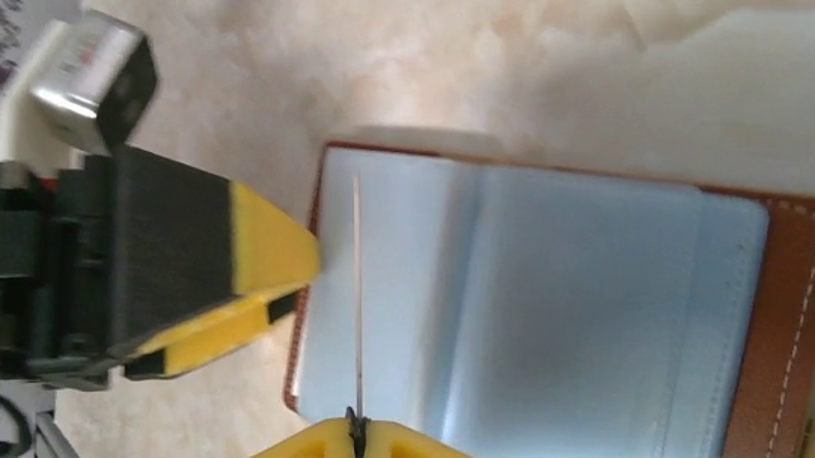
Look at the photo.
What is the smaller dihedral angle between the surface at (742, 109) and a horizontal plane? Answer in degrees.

0

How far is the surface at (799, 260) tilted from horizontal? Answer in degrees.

4

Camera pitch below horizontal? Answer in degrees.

46

